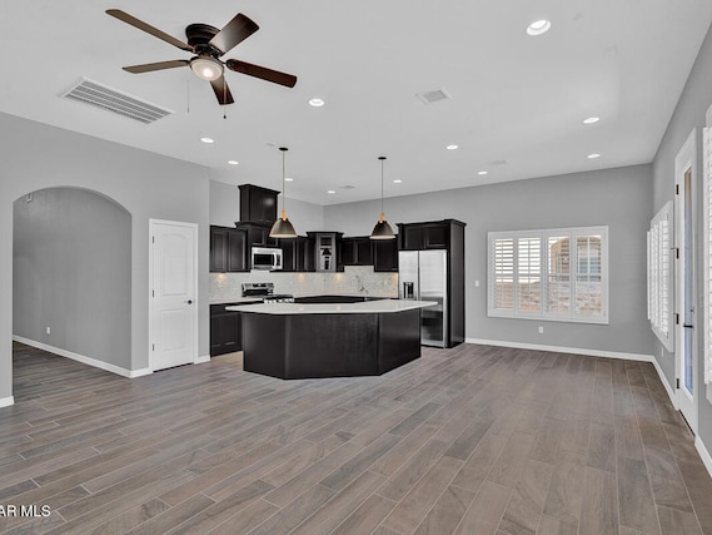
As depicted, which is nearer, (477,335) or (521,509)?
(521,509)

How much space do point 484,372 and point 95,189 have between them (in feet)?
18.3

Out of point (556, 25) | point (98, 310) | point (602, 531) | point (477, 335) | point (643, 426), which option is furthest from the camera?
point (477, 335)

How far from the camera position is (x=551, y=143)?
5079 millimetres

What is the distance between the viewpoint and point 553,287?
261 inches

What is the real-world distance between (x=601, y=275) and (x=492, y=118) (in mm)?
3622

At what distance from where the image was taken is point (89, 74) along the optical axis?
11.1 feet

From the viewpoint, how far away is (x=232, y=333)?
6.76m

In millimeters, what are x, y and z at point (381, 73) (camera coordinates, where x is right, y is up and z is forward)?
(215, 1647, 3319)

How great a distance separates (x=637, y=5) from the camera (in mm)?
2450

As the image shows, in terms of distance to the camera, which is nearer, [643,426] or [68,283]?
[643,426]

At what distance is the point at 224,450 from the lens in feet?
10.1

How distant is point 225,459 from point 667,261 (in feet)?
15.5

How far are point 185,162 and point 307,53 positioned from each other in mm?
3604

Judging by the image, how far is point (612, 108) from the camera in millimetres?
3983

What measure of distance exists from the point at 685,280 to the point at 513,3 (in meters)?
3.00

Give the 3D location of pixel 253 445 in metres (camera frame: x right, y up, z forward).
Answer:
(-0.83, -1.43, 3.17)

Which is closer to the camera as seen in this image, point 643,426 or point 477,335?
point 643,426

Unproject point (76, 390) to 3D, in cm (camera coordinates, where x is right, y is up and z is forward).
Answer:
(-331, -146, 471)

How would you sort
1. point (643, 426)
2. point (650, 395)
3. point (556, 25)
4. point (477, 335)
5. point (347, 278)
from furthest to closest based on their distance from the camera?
point (347, 278) → point (477, 335) → point (650, 395) → point (643, 426) → point (556, 25)

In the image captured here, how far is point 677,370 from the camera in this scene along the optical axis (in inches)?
150

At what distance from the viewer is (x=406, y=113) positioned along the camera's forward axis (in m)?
4.14

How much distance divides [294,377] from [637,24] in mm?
4767
